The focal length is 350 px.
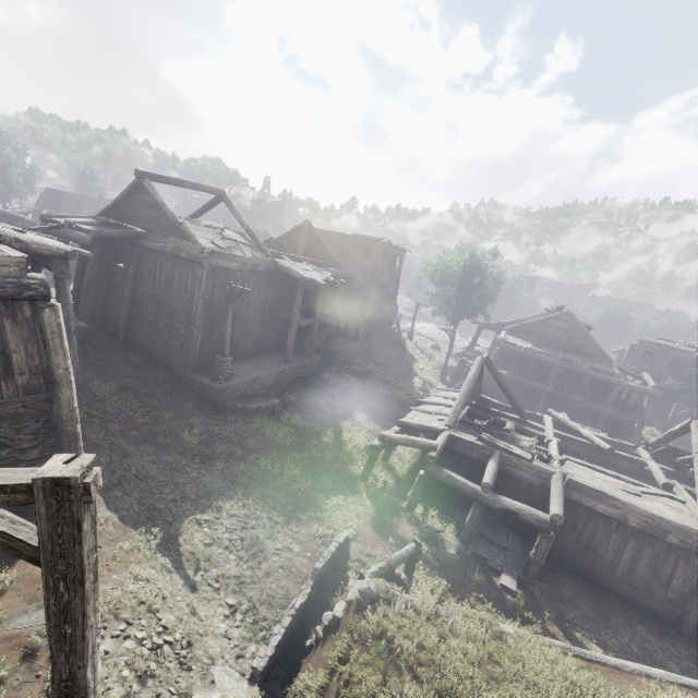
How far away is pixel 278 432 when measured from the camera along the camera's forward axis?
16.2 metres

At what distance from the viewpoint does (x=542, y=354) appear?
28.4 metres

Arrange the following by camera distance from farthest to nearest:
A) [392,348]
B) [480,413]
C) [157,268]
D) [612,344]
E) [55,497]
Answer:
[612,344] → [392,348] → [480,413] → [157,268] → [55,497]

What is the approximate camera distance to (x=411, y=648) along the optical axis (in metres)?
5.97

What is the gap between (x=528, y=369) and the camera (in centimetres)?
3062

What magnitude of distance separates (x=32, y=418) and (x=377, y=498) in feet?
37.8

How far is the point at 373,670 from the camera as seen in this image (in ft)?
18.9

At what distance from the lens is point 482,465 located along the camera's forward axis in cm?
1484

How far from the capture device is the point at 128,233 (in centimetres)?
1750

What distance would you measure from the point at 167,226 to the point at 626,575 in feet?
79.4

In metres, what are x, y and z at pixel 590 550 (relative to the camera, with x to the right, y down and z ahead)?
(9.08, 7.56, 13.12)

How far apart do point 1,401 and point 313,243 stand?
24.9 m

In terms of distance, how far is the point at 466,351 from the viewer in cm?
3050

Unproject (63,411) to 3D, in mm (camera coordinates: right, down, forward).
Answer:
(-6461, 1421, 7906)

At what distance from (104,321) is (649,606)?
2761 centimetres

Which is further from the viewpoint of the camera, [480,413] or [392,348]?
[392,348]

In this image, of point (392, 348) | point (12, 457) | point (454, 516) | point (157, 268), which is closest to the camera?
point (12, 457)

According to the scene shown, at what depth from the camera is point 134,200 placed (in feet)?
59.0

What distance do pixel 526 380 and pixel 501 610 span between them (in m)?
21.1

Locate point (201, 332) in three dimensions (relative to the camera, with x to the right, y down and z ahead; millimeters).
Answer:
(-7198, -823, 17000)

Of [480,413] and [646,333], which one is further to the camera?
[646,333]

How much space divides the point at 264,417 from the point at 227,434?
6.47 ft
